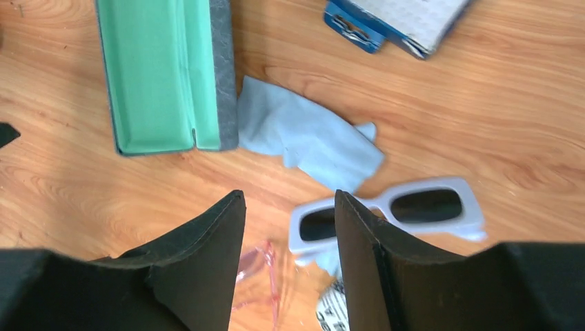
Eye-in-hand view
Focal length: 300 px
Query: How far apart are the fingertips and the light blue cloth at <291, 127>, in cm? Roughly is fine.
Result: ~11 centimetres
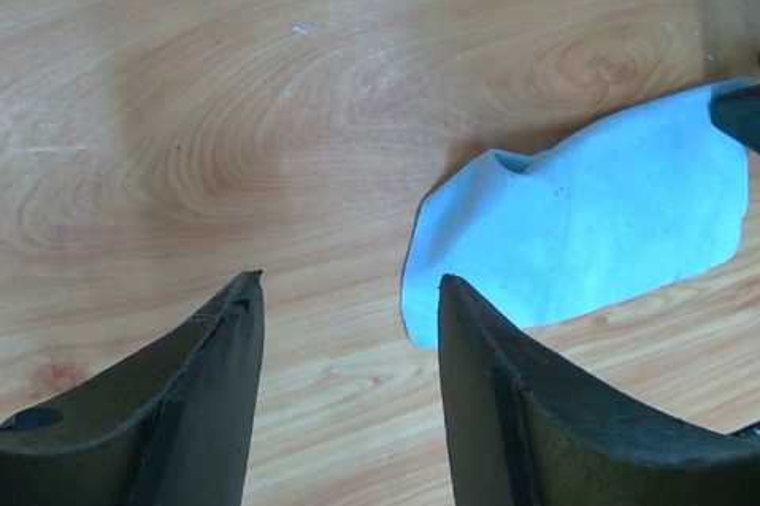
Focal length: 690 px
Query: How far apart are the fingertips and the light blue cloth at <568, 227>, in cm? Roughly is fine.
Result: ~11 centimetres
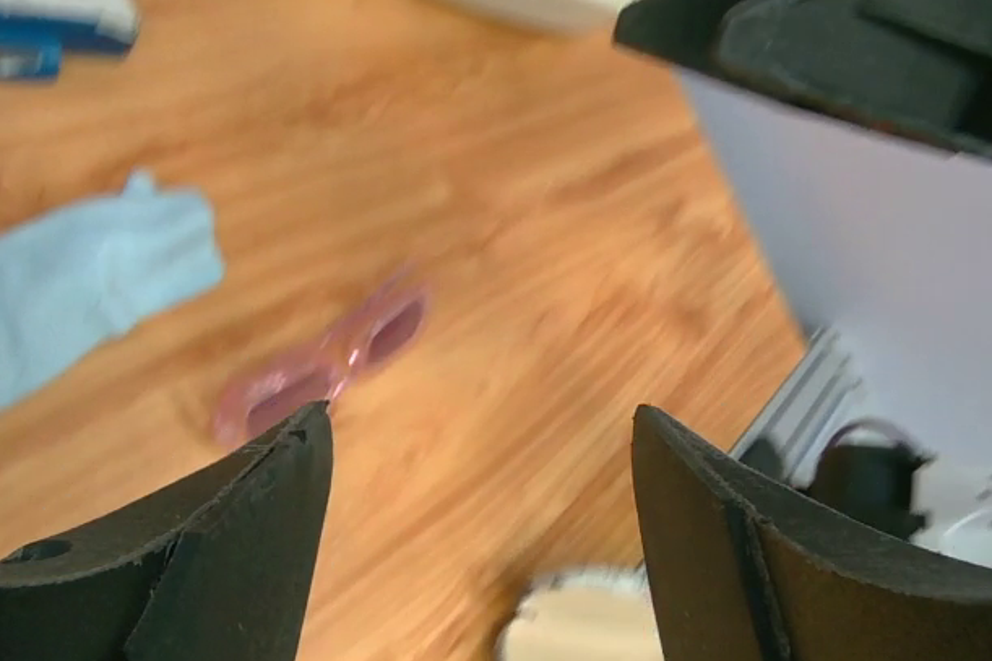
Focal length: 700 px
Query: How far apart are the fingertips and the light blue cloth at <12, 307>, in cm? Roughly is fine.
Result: ~25 centimetres
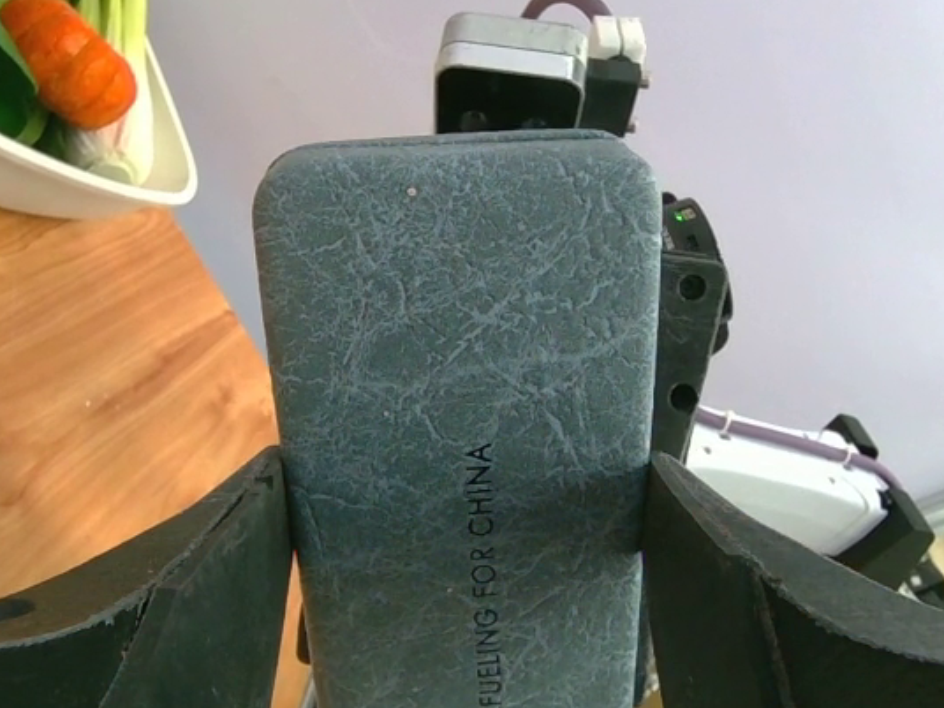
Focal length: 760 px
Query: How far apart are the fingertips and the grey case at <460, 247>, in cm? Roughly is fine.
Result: ~5 centimetres
